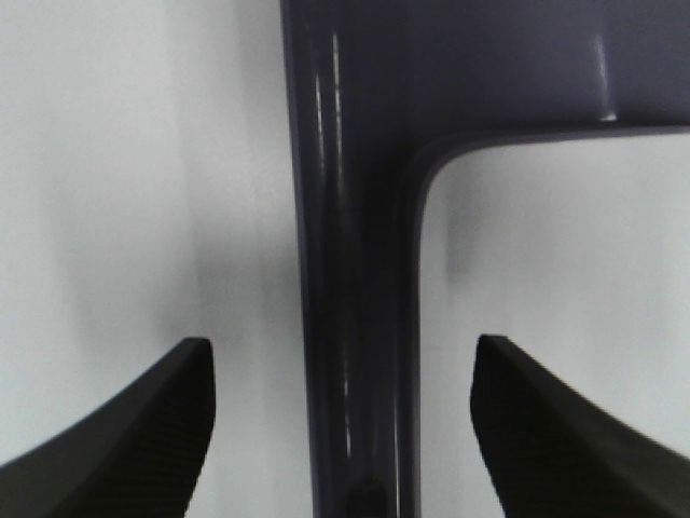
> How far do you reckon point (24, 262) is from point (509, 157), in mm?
139 mm
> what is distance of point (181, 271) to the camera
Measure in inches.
6.0 in
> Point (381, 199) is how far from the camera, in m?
0.148 m
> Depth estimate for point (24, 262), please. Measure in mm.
151 mm
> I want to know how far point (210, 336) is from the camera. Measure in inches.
6.1 in
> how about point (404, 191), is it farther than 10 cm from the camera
yes
